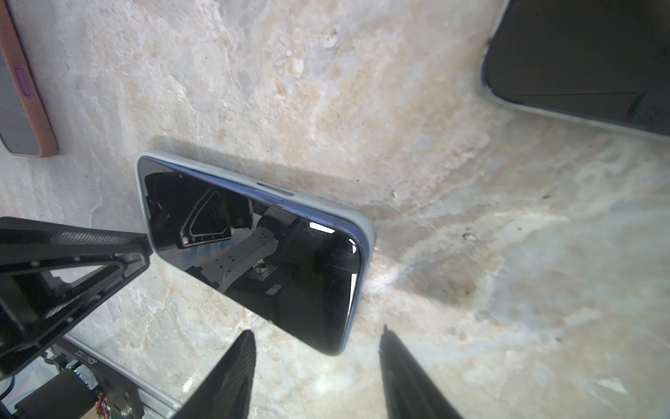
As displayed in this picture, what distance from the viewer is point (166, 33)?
0.122 meters

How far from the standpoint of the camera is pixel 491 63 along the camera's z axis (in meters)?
0.071

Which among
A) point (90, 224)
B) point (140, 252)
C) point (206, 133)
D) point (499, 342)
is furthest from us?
point (90, 224)

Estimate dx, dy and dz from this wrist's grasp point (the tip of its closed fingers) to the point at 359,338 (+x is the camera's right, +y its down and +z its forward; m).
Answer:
(0.025, 0.017, 0.038)

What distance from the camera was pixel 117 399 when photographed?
0.309 metres

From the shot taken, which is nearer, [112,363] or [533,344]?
[533,344]

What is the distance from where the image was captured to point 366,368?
137 millimetres

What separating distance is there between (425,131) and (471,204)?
0.032 metres

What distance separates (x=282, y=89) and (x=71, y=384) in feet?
1.476

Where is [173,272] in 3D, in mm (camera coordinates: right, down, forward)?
(-113, 46, 185)

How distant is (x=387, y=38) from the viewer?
86mm

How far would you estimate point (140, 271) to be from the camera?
154 mm

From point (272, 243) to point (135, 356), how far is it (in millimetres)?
274

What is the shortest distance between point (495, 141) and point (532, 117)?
1.1 cm

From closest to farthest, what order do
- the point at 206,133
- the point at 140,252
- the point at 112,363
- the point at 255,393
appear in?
1. the point at 206,133
2. the point at 140,252
3. the point at 255,393
4. the point at 112,363

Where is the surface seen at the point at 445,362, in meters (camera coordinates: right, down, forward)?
(0.063, 0.071, 0.116)

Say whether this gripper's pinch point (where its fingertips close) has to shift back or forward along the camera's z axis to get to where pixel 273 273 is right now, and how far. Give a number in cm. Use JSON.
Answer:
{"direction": "forward", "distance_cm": 2.8}

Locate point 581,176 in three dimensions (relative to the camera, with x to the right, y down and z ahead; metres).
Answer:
(0.086, -0.010, 0.076)

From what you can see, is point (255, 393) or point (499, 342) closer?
point (499, 342)

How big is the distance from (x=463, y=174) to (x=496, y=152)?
0.040 feet

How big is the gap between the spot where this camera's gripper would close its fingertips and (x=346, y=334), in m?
0.027

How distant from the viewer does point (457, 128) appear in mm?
86

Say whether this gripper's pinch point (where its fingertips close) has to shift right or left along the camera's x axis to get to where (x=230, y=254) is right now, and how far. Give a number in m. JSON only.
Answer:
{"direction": "left", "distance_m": 0.048}

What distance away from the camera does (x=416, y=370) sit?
0.069 m

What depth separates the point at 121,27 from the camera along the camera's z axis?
0.433ft

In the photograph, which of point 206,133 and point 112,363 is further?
point 112,363
